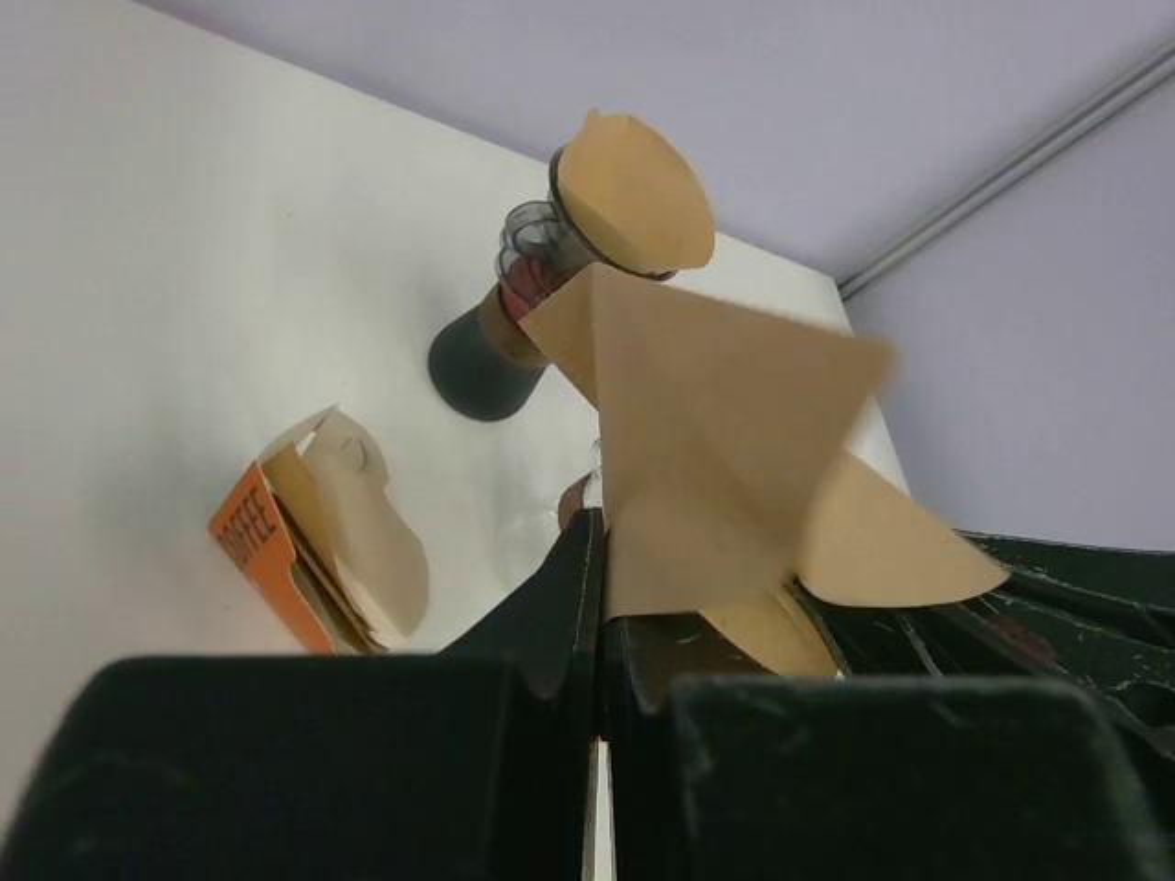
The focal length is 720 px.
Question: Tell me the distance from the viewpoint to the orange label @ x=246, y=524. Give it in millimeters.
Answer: Maybe 373 mm.

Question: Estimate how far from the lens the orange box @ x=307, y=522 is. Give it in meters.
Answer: The depth is 0.378 m.

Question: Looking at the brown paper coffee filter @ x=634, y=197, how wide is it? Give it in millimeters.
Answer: That'd be about 107 mm.

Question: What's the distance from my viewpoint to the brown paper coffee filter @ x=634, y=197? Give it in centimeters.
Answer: Close to 43.2 cm.

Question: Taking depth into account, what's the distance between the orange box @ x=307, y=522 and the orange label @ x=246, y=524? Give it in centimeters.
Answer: My estimate is 3.0 cm.

